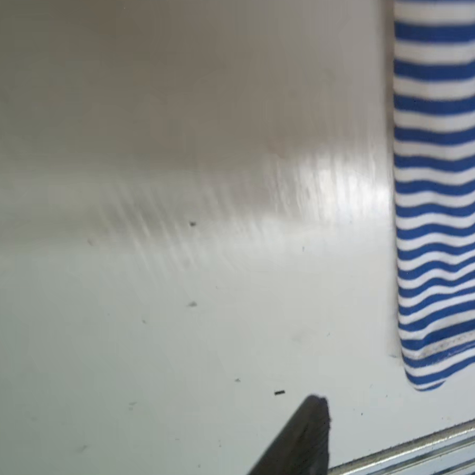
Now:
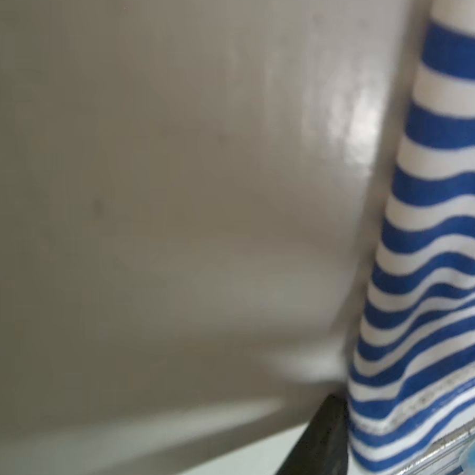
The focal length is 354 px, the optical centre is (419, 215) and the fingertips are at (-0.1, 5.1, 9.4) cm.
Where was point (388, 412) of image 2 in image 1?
[419, 348]
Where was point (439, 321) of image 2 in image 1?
[445, 301]
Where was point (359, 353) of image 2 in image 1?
[396, 316]
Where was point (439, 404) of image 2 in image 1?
[453, 351]
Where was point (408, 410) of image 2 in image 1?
[432, 349]
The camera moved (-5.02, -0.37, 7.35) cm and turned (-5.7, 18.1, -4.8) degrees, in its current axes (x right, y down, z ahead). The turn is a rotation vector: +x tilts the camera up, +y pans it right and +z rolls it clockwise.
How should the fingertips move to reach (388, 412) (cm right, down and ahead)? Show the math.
In image 1: (419, 348)
Lens distortion: small
With the camera's turn undone = (419, 348) rotated by (5.7, -18.1, 4.8) degrees = (295, 310)
Disparity in y = 310 - 412 = -102 px
Pixels from centre = 310 - 215 = 95 px
Depth = (focal length * move down - pixels from centre * move ahead) / disparity = (354 * (-0.37) - 95 * 7.35) / (-102) = (-130.98 - 698.25) / (-102) = -829.23 / (-102) = 8.1 cm
Right of the camera ≈ -0.7 cm
Down from the camera ≈ 4.3 cm
Offset = (right, down, depth) - fingertips = (-0.7, 4.3, 8.1) - (-0.1, 5.1, 9.4) = (-0.6, -0.8, -1.3) cm
Between the fingers? maybe
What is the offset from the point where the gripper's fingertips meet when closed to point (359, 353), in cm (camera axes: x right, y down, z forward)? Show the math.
In image 1: (396, 316)
Lens distortion: small
With the camera's turn undone = (396, 316) rotated by (5.7, -18.1, 4.8) degrees = (272, 278)
Disparity in x = 272 - 359 = -87 px
Pixels from centre = 272 - 419 = -147 px
Depth = (focal length * move right - pixels from centre * move ahead) / disparity = (354 * (-5.02) - (-147) * 7.35) / (-87) = (-1777.08 - (-1080.45)) / (-87) = -696.63 / (-87) = 8.0 cm
Right of the camera ≈ -1.4 cm
Down from the camera ≈ 2.9 cm
Offset = (right, down, depth) - fingertips = (-1.4, 2.9, 8.0) - (-0.1, 5.1, 9.4) = (-1.3, -2.2, -1.4) cm
Between the fingers? no
